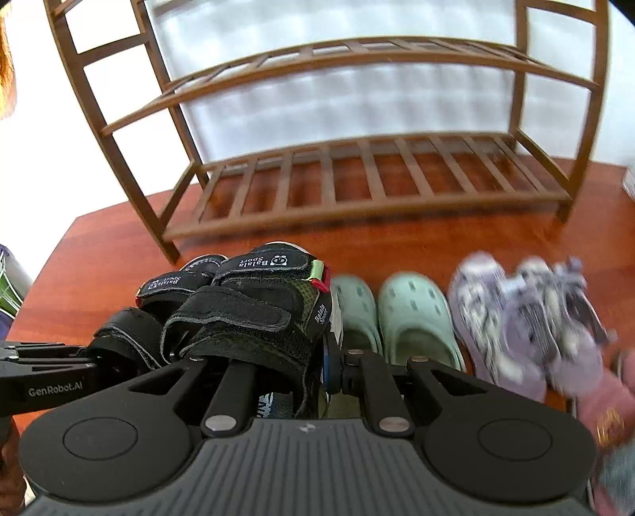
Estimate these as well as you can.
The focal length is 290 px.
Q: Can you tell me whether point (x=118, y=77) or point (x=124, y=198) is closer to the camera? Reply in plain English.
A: Point (x=118, y=77) is closer.
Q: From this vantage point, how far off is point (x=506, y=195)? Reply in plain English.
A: 13.9 in.
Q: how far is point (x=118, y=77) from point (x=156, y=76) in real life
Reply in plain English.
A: My estimate is 5.5 in.
